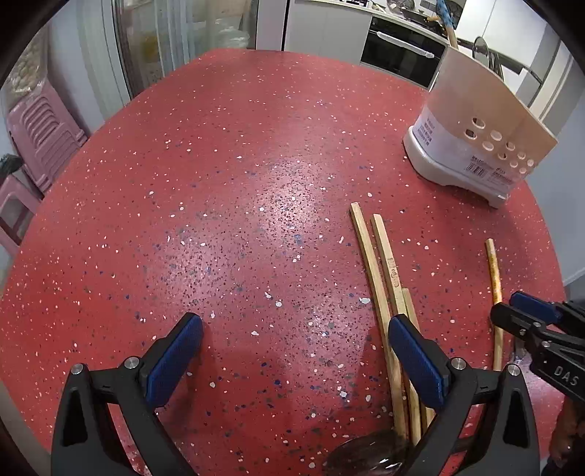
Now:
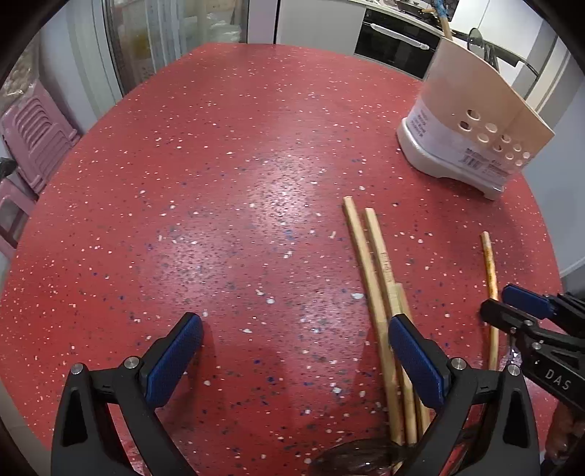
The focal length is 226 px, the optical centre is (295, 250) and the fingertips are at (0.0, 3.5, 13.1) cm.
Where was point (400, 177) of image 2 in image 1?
[407, 185]
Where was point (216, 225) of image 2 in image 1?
[226, 227]
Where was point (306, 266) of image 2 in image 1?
[314, 270]
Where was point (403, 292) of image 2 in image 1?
[409, 297]
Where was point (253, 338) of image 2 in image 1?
[260, 341]
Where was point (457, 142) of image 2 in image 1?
[462, 150]
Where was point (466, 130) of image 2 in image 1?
[472, 138]
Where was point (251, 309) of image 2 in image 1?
[259, 312]
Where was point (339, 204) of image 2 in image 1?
[347, 210]
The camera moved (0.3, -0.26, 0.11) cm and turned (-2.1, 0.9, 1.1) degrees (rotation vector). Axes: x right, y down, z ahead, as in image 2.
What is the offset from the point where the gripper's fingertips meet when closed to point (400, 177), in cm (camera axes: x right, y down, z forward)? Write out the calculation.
Match in image 1: (407, 185)
Lens distortion: too large to triangulate
Depth by eye ≈ 17.8 cm
Right of the camera ≈ 9.4 cm
Down from the camera ≈ -6.4 cm
From the fingertips = (right, down, depth) - fingertips = (9.4, -6.4, 17.8) - (0.0, 3.5, 13.1) = (9.4, -9.9, 4.7) cm
If I closed now, would that point be between the fingertips? no
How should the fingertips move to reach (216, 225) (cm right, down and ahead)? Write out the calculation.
Match in image 1: (226, 227)
Lens distortion: small
With the camera's turn undone = (226, 227) rotated by (2.1, -0.9, -1.1) degrees = (221, 220)
Parallax in x = 221 - 216 = 5 px, too small to triangulate
Depth by eye ≈ 13.8 cm
Right of the camera ≈ -5.0 cm
Down from the camera ≈ -1.6 cm
From the fingertips = (right, down, depth) - fingertips = (-5.0, -1.6, 13.8) - (0.0, 3.5, 13.1) = (-5.0, -5.1, 0.7) cm
If I closed now, would that point be between the fingertips? no
